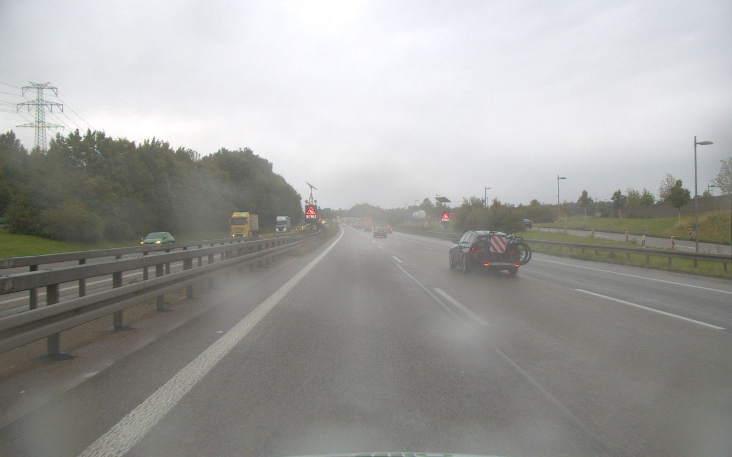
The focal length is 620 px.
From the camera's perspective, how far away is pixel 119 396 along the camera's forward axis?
562cm

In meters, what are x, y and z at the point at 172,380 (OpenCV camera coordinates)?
(-2.03, 1.51, 6.25)

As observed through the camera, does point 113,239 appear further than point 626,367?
Yes

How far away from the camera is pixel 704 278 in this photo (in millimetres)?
20439

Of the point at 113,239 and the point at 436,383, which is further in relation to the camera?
the point at 113,239

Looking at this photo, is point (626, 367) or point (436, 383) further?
point (626, 367)

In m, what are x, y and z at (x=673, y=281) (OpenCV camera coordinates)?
(9.22, 1.65, 18.80)

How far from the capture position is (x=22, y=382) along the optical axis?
623 centimetres

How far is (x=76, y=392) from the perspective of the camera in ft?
19.2

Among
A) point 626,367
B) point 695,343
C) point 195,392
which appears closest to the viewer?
point 195,392

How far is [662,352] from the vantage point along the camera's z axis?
7.82m

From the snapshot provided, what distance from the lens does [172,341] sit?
8.26 meters

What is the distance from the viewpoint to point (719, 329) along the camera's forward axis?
31.5 ft

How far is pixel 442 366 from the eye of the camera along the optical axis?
6926 mm

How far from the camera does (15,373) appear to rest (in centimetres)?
651

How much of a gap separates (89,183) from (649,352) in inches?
2801

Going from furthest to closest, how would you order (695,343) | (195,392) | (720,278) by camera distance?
(720,278) > (695,343) > (195,392)

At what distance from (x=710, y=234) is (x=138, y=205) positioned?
61.2 m

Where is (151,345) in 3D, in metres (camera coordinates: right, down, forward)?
(-2.90, 1.51, 8.10)

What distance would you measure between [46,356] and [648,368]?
22.4 feet

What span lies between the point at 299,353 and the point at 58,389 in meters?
2.64

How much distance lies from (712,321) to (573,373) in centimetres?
531

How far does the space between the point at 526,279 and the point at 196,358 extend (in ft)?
34.0
